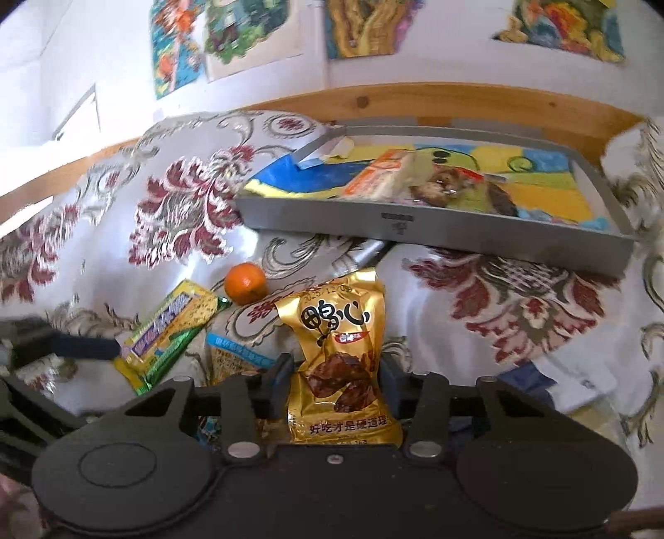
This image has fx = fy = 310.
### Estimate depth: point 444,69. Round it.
Point 444,69 sits about 39 centimeters away.

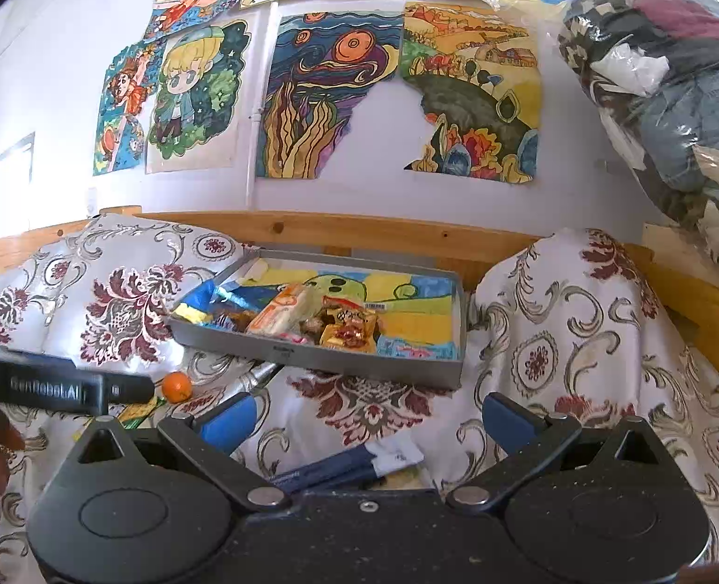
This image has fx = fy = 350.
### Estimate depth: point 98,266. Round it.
Point 98,266 sits about 42 centimeters away.

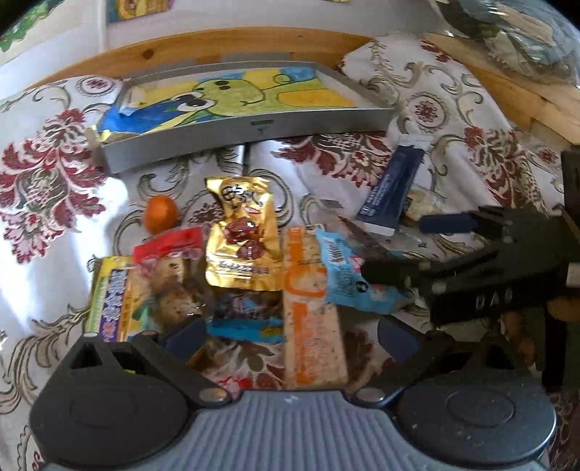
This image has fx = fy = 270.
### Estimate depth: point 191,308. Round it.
Point 191,308 sits about 17 centimeters away.

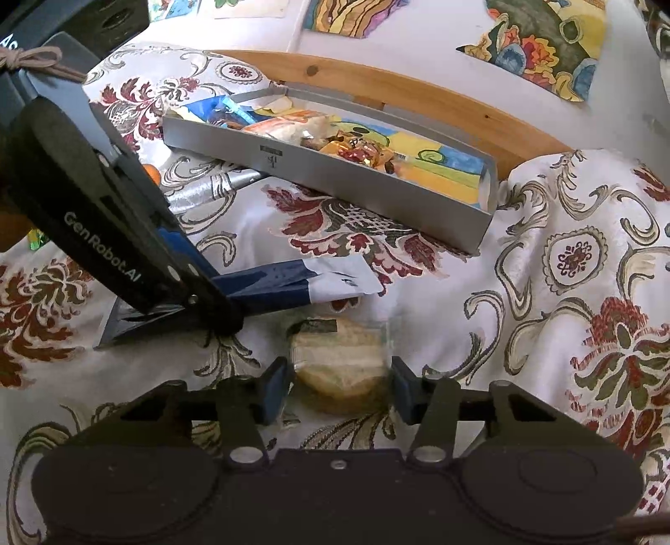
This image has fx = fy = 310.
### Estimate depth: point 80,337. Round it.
Point 80,337 sits about 14 centimeters away.

